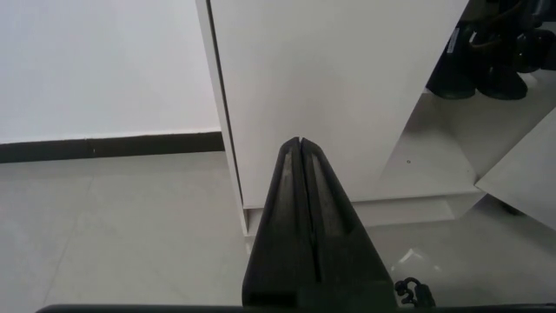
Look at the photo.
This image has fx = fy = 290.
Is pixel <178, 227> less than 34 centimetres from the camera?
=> no
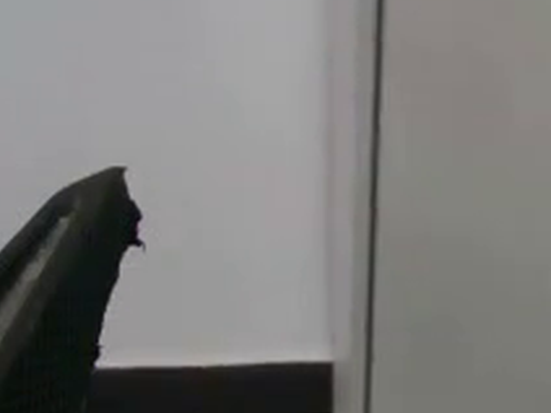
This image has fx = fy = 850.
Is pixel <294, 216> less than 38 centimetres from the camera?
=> no
